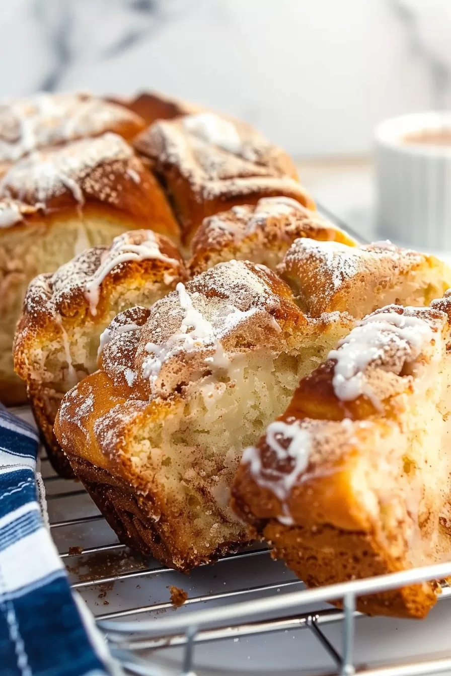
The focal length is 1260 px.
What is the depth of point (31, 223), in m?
0.510
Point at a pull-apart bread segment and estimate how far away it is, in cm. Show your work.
Location: (187, 407)
Endpoints: (114, 528), (271, 271)
Span in the image = sqrt((271 - 114)**2 + (528 - 271)**2) = 301 px
True span ~ 9.5 cm
Distance from the camera = focal length * true span / span in the image = 1260 * 9.5 / 301 = 39.8 cm
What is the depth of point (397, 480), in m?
0.362
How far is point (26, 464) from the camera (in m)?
0.410
